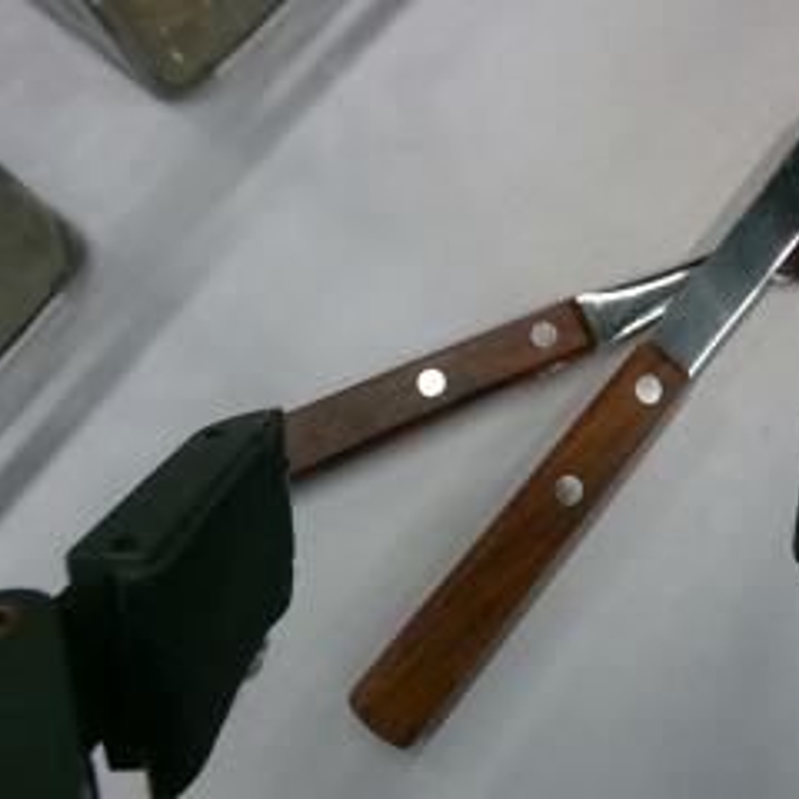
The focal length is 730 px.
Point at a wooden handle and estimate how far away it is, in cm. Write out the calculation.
Location: (427, 660)
Endpoints: (374, 726), (675, 366)
Apparent size = √((675 - 374)² + (726 - 366)²) = 469 px
Actual size ≈ 9.6 cm
Depth = focal length · actual size / apparent size = 730 · 9.6 / 469 = 14.9 cm
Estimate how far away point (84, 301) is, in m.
0.171
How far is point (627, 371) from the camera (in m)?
0.156
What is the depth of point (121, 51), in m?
0.167
